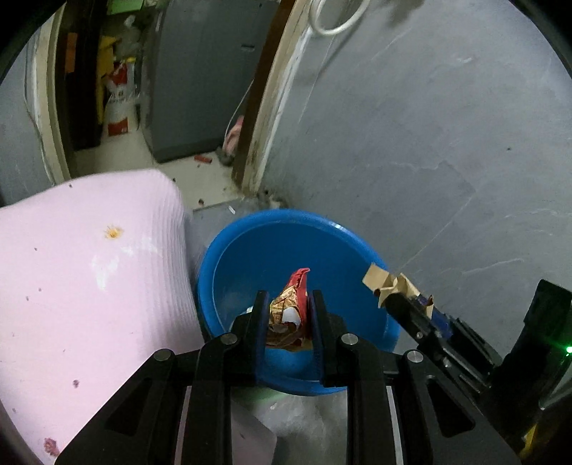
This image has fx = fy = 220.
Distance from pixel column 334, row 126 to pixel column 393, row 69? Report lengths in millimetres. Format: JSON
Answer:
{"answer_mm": 268}
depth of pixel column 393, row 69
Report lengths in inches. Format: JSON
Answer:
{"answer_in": 15}
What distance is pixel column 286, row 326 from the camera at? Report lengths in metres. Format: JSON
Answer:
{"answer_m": 0.10}
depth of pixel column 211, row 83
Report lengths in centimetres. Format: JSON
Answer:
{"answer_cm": 71}
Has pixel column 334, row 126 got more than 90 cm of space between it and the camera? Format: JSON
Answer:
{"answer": false}
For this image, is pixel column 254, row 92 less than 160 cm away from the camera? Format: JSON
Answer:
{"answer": true}
